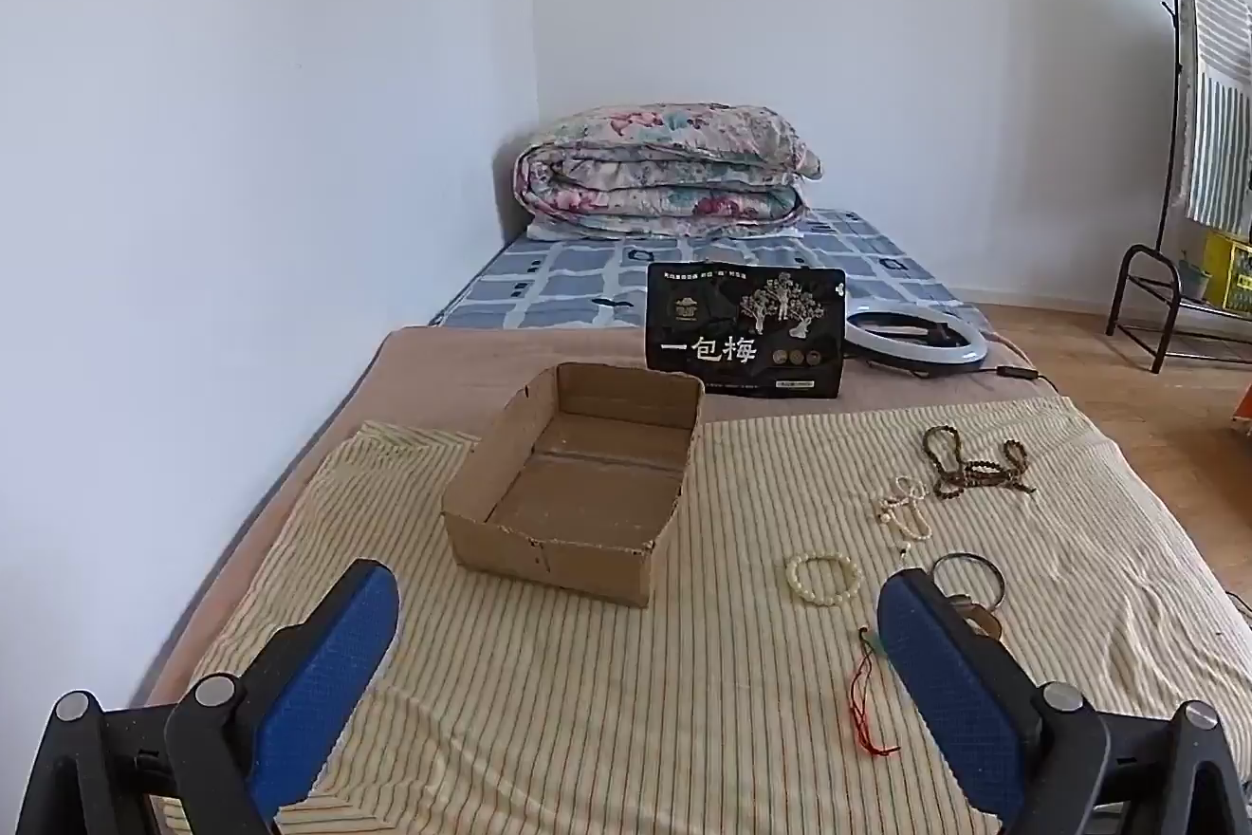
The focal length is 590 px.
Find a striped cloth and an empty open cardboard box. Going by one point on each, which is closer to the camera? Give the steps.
Striped cloth: at (591, 715), depth ~ 33.9 cm
Empty open cardboard box: at (573, 484), depth ~ 53.8 cm
Compare the depths: 33.9 < 53.8
Closer to the camera: striped cloth
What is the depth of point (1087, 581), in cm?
38.3
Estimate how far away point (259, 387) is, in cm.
53.1
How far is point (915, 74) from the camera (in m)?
1.54
